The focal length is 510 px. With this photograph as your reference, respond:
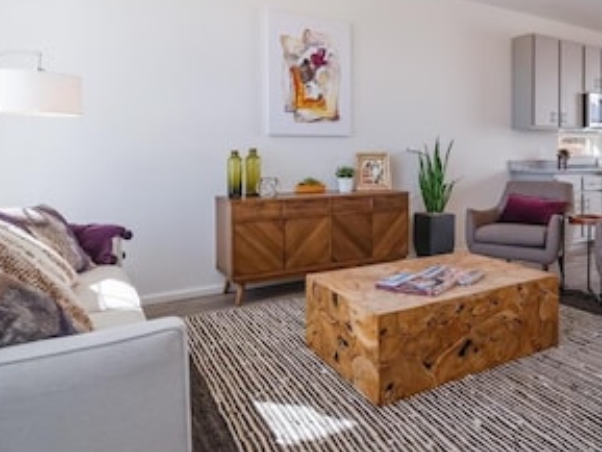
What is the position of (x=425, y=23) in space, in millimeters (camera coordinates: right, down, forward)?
(1201, -1931, 4537)

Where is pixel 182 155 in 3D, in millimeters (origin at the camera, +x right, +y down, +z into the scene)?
(-801, -539, 3905)

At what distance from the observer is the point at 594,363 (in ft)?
7.90

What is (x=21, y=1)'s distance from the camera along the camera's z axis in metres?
3.40

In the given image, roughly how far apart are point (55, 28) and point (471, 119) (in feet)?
11.8

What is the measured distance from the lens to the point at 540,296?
2.51m

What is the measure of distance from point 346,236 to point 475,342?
1.76 m

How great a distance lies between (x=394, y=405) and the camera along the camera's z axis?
7.34 feet

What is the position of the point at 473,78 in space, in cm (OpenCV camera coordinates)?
(179, -152, 486)

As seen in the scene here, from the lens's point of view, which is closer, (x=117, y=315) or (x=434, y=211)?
(x=117, y=315)

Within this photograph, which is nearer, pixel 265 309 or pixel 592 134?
pixel 265 309

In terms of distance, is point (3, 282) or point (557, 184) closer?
point (3, 282)

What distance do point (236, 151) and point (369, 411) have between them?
91.9 inches

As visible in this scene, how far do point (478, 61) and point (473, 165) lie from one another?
1.08 m

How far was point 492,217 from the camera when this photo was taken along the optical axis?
3.98 m

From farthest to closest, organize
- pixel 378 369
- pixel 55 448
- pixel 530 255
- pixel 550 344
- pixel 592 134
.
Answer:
pixel 592 134 → pixel 530 255 → pixel 550 344 → pixel 378 369 → pixel 55 448

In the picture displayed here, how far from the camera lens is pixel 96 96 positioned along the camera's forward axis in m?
3.63

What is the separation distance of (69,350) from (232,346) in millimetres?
1786

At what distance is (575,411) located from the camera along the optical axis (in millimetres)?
2033

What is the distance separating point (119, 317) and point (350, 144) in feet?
8.74

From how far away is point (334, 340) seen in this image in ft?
8.45

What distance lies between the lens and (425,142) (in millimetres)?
4731

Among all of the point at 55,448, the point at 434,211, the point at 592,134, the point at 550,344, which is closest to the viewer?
the point at 55,448
